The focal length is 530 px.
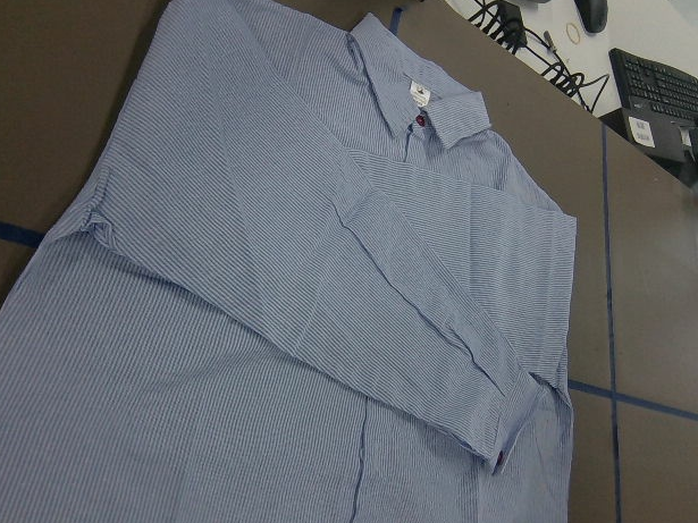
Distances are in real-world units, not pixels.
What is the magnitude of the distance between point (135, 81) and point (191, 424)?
242 millimetres

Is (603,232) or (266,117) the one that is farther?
(603,232)

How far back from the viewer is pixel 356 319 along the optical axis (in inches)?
17.43

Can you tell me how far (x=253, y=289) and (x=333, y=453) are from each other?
0.460 feet

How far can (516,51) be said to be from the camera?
2.887 feet

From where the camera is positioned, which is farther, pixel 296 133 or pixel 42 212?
pixel 296 133

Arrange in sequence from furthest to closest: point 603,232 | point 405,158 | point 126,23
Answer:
point 603,232, point 405,158, point 126,23

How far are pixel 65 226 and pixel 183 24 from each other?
18.9 centimetres

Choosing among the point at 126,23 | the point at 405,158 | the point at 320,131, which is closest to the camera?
the point at 126,23

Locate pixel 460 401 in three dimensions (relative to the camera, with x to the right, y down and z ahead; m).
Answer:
(0.102, 0.129, 0.484)

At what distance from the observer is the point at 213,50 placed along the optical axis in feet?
1.376

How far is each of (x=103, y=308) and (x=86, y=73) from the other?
16.0 cm

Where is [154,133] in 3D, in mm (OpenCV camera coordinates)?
(-137, -91, 375)

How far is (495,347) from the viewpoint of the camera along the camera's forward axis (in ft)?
1.738

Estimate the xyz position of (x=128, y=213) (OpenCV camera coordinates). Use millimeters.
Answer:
(-145, -31, 349)

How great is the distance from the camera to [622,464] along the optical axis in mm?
634

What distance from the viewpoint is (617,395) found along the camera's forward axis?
0.660 metres

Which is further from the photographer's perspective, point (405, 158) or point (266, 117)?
point (405, 158)

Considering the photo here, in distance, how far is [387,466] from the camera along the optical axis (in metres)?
0.432

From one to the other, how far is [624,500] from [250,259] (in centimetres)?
54.4

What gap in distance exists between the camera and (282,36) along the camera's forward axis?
0.465 meters

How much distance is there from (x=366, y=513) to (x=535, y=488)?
213 mm

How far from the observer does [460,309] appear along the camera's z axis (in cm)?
51.5
